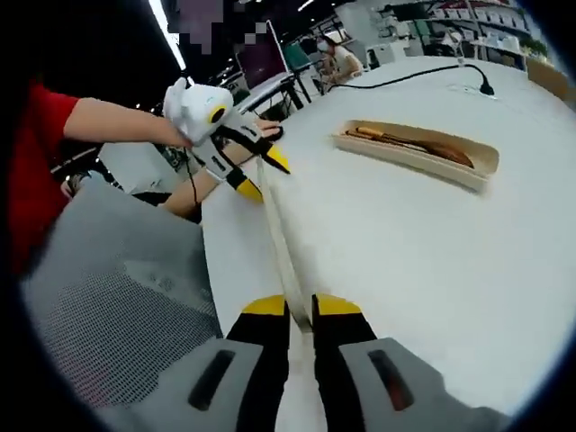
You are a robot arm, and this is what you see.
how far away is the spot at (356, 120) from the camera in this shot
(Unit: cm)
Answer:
26.3
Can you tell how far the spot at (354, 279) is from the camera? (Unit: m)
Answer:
0.139
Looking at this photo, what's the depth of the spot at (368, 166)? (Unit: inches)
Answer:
8.6
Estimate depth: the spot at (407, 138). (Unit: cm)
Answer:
19.7
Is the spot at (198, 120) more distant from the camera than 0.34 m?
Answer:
No.
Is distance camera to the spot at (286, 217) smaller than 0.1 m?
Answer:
No.
